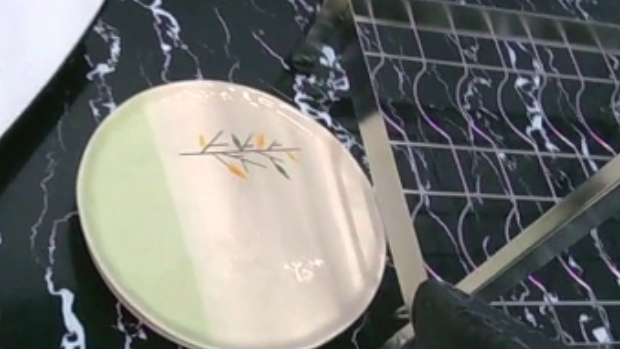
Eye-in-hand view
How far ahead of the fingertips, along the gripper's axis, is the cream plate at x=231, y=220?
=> Around 0.229 m
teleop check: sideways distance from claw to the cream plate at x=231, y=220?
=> Right: 0.008 m
